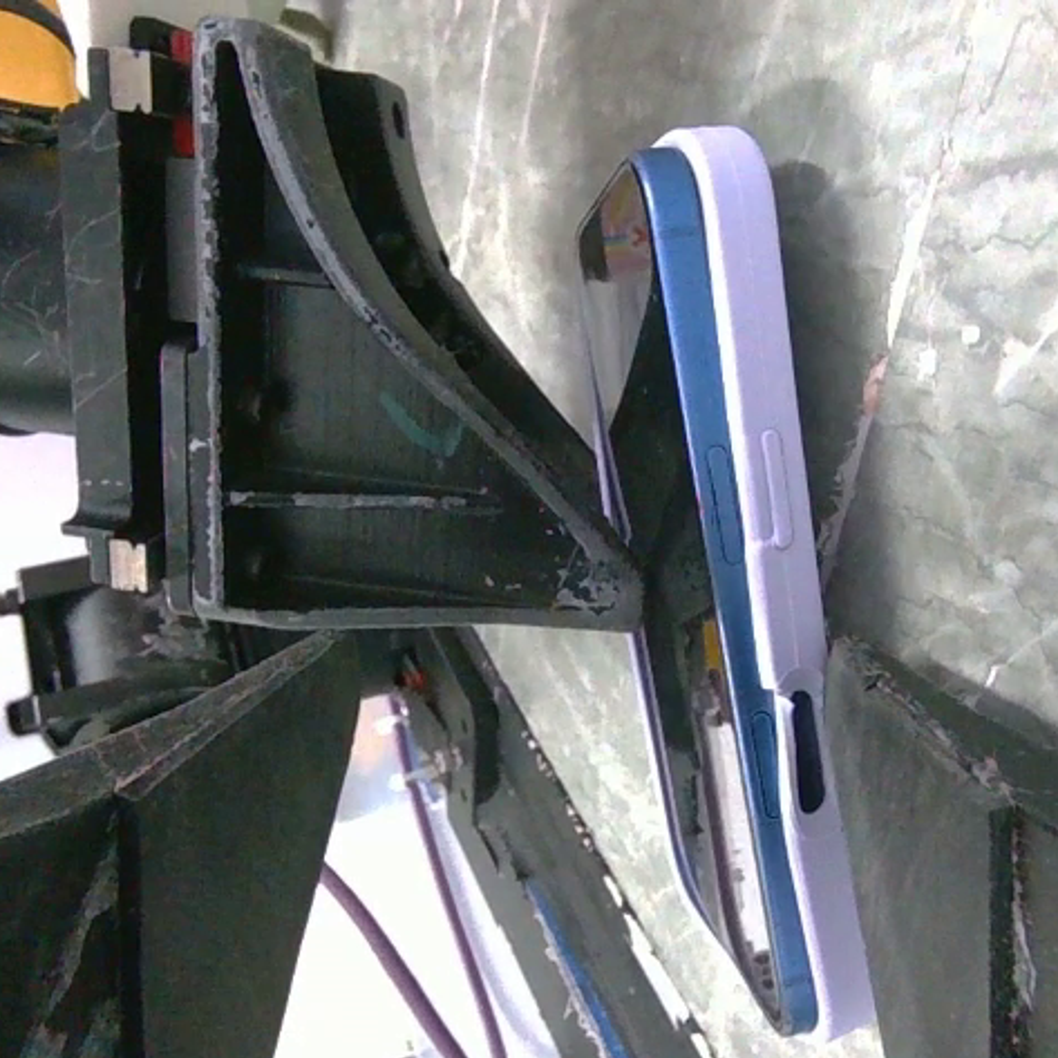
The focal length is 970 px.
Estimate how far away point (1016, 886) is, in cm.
7.4
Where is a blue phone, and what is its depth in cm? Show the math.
Location: (667, 475)
Endpoints: (625, 165), (742, 975)
Size in the image = sqrt((742 - 625)^2 + (975 - 165)^2) = 818 px
True size ≈ 14.0 cm
Depth = focal length * true size / size in the image = 970 * 14.0 / 818 = 16.6 cm
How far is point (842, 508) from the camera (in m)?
0.16
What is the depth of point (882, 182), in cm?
13.9
